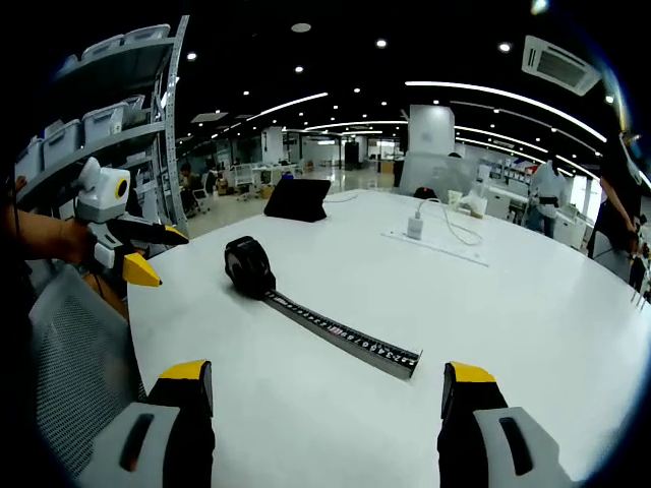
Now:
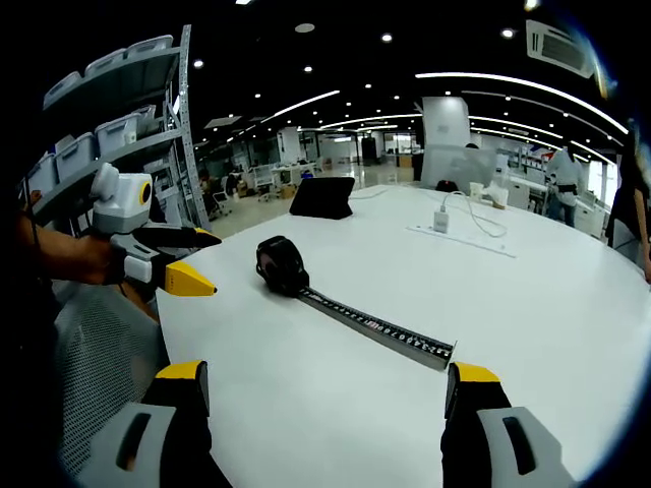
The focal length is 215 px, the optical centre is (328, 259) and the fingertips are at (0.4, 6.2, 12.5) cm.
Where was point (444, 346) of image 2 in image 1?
[410, 355]
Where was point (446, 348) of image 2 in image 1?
[411, 357]
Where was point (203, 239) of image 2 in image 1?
[171, 236]
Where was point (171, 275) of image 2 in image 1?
[127, 265]
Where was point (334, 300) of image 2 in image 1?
[298, 304]
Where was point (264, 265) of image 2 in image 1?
[231, 266]
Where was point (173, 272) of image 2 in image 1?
[129, 263]
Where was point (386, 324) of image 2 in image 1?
[349, 331]
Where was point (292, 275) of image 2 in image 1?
[257, 276]
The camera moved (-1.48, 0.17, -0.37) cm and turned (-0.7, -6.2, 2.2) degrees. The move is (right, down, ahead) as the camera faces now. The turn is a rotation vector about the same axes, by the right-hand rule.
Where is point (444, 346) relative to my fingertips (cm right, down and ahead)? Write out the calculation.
Same point in image 1: (410, 355)
Lens distortion: too large to triangulate
Depth ≈ 19.4 cm
Right of the camera ≈ 12.5 cm
Down from the camera ≈ 9.4 cm
From the fingertips = (right, down, depth) − fingertips = (12.5, 9.4, 19.4) − (0.4, 6.2, 12.5) = (12.1, 3.2, 6.9) cm
Would closing now pinch that exact spot? no
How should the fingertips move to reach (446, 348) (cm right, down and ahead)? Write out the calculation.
Same point in image 1: (411, 357)
Lens distortion: too large to triangulate
Depth ≈ 19.2 cm
Right of the camera ≈ 12.6 cm
Down from the camera ≈ 9.5 cm
From the fingertips = (right, down, depth) − fingertips = (12.6, 9.5, 19.2) − (0.4, 6.2, 12.5) = (12.2, 3.3, 6.7) cm
Would closing now pinch that exact spot? no
